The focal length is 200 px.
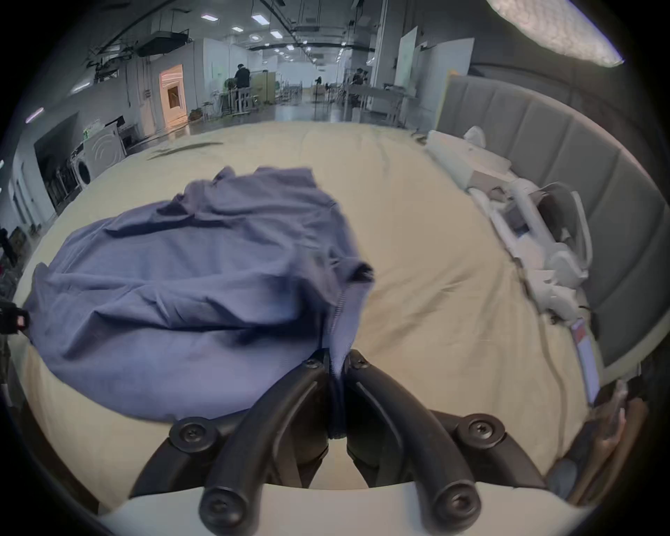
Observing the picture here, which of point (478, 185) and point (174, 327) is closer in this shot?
point (174, 327)

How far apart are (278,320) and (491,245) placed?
286mm

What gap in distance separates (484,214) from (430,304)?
0.250m

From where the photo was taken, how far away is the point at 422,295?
16.8 cm

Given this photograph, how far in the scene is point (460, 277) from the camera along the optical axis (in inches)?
7.26

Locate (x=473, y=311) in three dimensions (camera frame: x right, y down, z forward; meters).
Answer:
(0.133, 0.042, 0.159)

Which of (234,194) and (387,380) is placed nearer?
(387,380)

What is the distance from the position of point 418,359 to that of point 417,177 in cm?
33.0

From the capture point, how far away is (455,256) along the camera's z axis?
0.670 feet

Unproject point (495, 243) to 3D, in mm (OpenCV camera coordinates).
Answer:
(237, -36, 230)

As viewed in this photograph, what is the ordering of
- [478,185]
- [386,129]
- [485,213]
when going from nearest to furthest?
[485,213] < [478,185] < [386,129]

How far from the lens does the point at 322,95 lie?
4390 millimetres

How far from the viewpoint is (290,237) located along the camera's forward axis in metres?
0.181

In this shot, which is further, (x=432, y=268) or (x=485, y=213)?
(x=485, y=213)

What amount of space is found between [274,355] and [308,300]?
4.5 cm

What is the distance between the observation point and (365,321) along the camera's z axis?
0.150 m

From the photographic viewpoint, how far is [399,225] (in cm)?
22.9

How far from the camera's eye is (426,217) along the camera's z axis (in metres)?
0.248

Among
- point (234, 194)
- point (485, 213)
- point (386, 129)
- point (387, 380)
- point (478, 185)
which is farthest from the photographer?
point (386, 129)

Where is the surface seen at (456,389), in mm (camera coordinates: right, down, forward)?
(93, 93, 115)

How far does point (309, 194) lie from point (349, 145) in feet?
0.979

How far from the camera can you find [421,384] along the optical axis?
0.119 m

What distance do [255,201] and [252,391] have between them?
197 mm
